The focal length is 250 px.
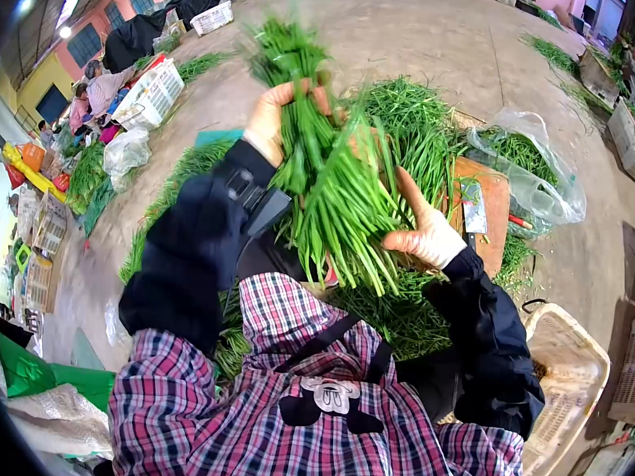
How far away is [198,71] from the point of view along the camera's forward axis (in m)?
1.706

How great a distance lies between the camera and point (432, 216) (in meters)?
0.300

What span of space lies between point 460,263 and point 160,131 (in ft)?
6.524

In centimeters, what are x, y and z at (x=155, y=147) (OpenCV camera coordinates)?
(-117.0, -61.6, 140.9)

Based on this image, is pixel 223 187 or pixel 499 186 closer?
pixel 223 187

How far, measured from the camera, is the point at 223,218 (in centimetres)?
26.2

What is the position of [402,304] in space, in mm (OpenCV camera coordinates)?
(268, 216, 743)

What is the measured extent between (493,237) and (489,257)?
6.2 cm

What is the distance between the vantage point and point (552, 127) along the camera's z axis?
95.2cm

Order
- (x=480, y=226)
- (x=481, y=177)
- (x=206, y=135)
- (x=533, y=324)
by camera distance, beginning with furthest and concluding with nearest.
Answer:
(x=206, y=135) > (x=481, y=177) > (x=480, y=226) > (x=533, y=324)

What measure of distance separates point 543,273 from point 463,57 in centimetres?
169.2

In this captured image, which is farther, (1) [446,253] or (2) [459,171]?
(2) [459,171]

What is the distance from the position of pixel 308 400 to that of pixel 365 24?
2590 millimetres

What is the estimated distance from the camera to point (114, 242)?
1.138m

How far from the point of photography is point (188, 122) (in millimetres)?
1498

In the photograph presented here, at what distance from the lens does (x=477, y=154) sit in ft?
2.679

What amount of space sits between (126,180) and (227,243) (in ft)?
5.424

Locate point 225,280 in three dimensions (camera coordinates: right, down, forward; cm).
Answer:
(-11.0, 5.2, 28.1)

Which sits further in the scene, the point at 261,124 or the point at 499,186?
the point at 499,186

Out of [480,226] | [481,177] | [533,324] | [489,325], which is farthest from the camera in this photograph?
[481,177]

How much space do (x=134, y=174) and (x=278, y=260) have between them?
1525mm

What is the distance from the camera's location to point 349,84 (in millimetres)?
1276

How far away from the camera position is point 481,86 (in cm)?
115.1
